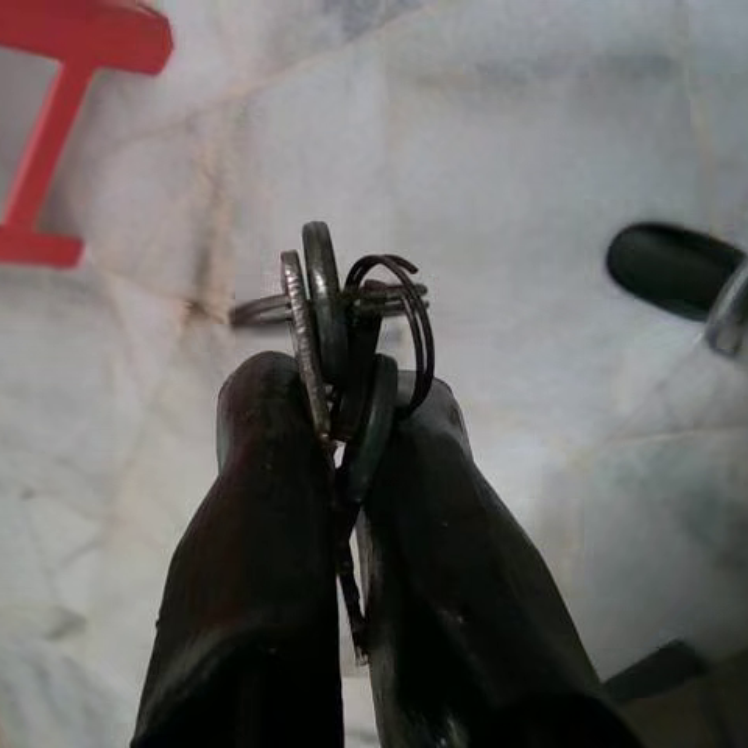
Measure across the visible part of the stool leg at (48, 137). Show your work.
Physical size ≈ 19.6 cm
Opposite edges: (14, 227), (77, 64)
Apparent size = √((77 − 14)² + (227 − 64)²) = 175 px
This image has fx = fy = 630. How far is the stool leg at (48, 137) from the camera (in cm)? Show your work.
Depth = focal length × physical size ÷ apparent size = 630 × 19.6 ÷ 175 = 70.6 cm
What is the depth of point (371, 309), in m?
0.081
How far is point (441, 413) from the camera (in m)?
0.080
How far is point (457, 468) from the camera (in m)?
0.068
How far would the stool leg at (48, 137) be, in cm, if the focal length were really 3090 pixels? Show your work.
Depth = focal length × physical size ÷ apparent size = 3090 × 19.6 ÷ 175 = 346.1 cm
